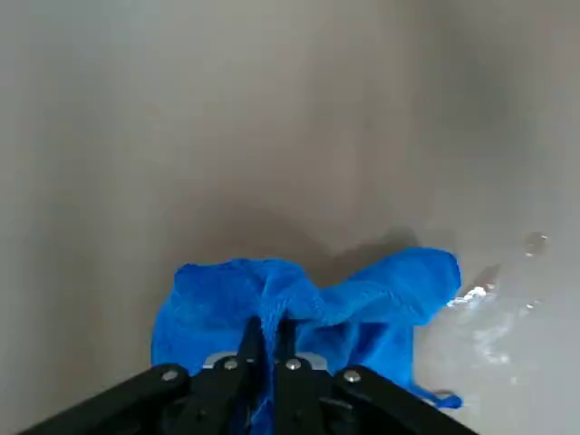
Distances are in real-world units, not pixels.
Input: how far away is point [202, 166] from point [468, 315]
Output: They're about 222 millimetres apart.
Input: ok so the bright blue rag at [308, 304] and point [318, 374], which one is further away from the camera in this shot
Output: The bright blue rag at [308, 304] lies farther out.
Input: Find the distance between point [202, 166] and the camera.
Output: Roughly 225 millimetres.
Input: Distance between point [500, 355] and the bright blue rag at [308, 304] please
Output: Roughly 217 millimetres in a straight line.
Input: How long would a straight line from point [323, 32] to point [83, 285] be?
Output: approx 225 millimetres
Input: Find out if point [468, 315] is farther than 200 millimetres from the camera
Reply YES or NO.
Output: YES.
